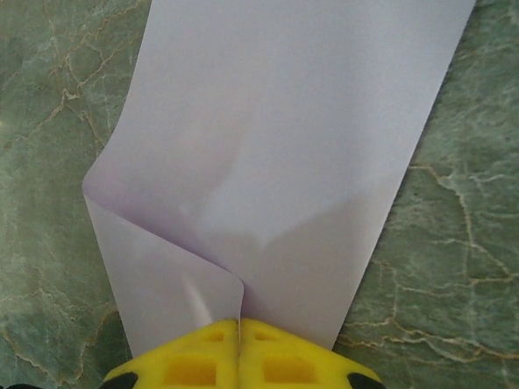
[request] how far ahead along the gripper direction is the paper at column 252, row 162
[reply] The axial distance from the jaws to the paper at column 252, row 162 is 2.0 cm.
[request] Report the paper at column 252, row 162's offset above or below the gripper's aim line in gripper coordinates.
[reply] The up/down move of the end effector in its own frame that lines it up with the paper at column 252, row 162 is 4.3 cm up.
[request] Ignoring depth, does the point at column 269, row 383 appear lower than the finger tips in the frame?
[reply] Yes.
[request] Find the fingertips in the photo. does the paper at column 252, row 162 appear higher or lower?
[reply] The paper at column 252, row 162 is higher in the photo.
